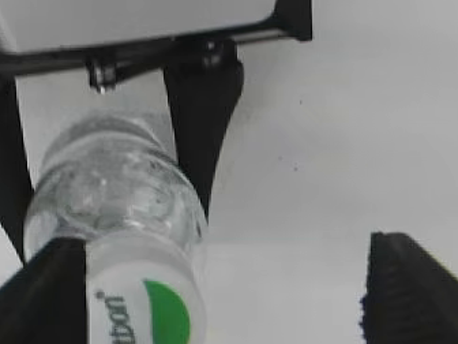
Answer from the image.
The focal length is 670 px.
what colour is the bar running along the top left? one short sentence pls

The bar is black.

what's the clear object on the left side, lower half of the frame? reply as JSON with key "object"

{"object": "plastic bottle"}

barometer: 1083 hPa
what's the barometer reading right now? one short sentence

The barometer reads 1083 hPa.

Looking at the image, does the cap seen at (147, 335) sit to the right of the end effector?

no

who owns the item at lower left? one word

Unknown

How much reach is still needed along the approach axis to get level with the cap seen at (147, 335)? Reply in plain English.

Ignoring sideways offset, the cap seen at (147, 335) is ahead of the fingertips along the tool axis by 1.4cm.

